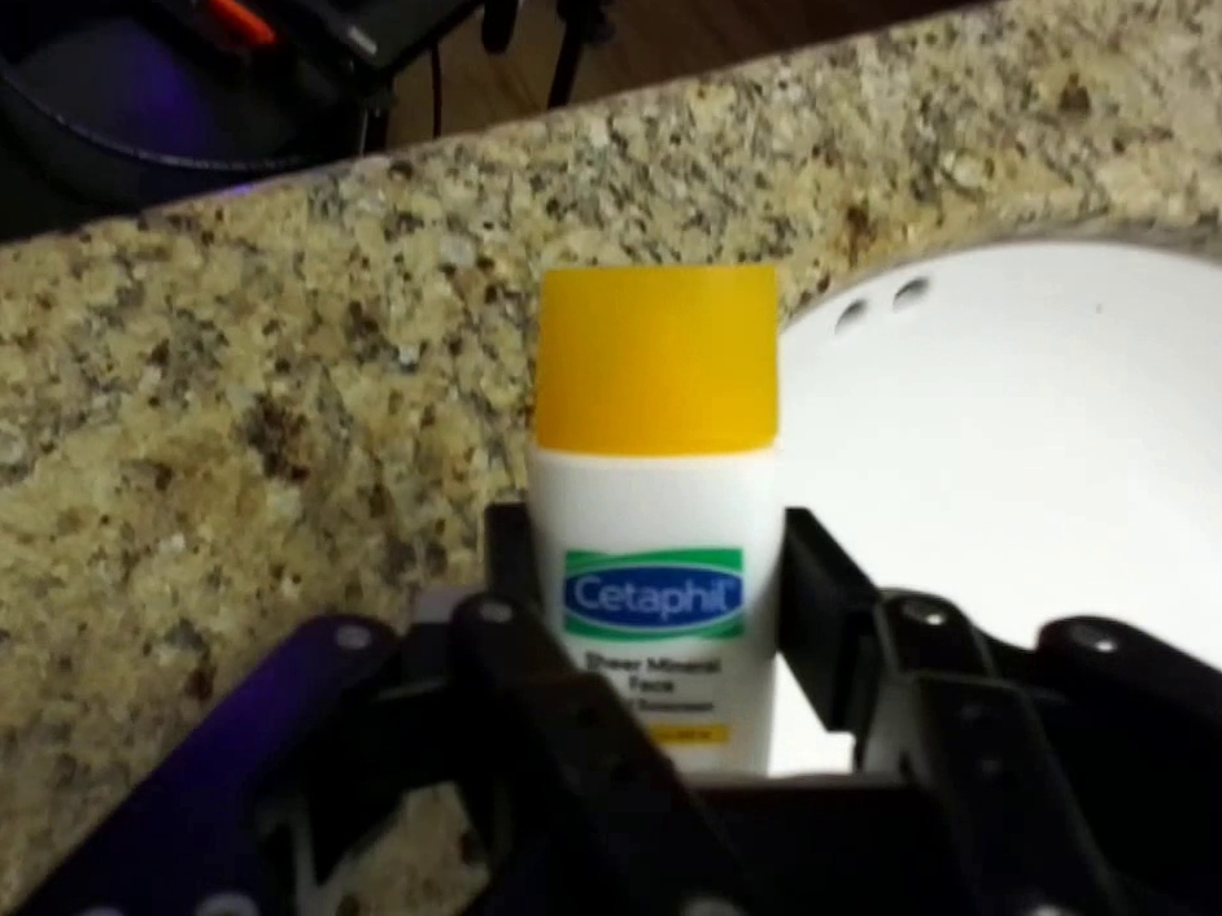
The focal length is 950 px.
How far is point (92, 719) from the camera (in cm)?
21.9
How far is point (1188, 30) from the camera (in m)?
0.412
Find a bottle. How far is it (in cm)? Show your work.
Pixel: (658, 496)
Edge pixels: (531, 520), (784, 520)
Apparent span = 784 - 531 = 253 px
Real span ≈ 3.9 cm
Distance = focal length * real span / apparent span = 950 * 3.9 / 253 = 14.6 cm
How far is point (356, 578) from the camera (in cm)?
24.4
